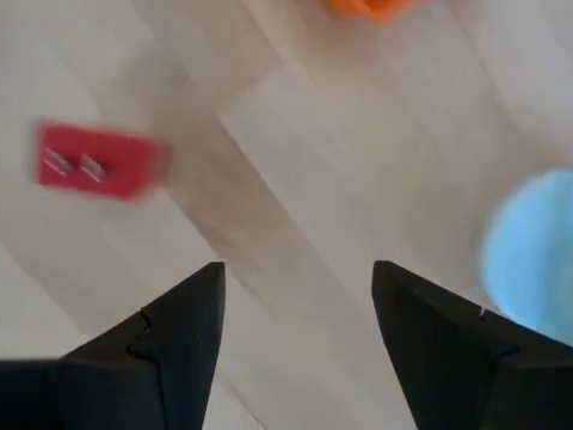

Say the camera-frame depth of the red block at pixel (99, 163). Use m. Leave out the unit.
0.155
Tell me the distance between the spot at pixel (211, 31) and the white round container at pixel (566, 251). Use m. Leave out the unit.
0.237
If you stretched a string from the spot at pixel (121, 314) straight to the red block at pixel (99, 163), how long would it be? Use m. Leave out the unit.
0.110
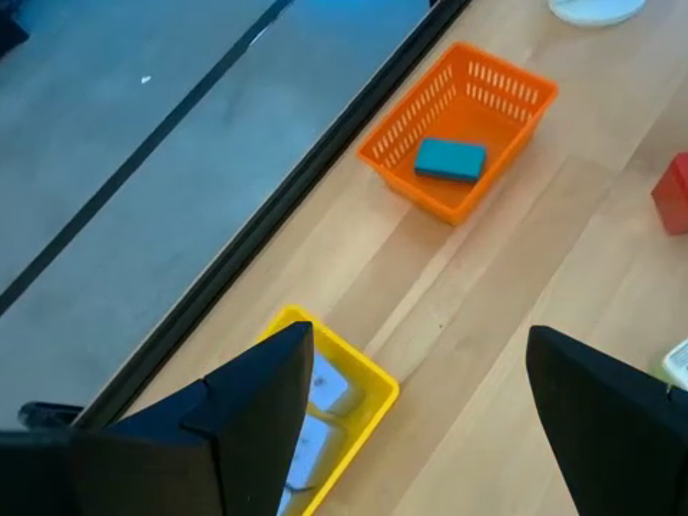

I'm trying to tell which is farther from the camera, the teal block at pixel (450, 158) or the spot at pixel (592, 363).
teal block at pixel (450, 158)
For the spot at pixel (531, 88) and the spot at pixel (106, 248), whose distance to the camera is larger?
spot at pixel (106, 248)
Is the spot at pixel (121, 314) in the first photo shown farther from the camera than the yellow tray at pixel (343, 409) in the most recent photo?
no
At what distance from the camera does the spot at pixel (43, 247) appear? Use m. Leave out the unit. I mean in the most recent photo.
1.739
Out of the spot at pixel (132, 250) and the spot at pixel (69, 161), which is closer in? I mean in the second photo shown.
spot at pixel (132, 250)
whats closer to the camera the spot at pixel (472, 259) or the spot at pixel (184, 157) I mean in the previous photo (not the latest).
spot at pixel (184, 157)
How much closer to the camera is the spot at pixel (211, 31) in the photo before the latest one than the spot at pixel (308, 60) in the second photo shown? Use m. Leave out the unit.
1.587
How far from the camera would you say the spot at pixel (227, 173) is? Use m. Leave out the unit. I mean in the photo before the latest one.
0.219
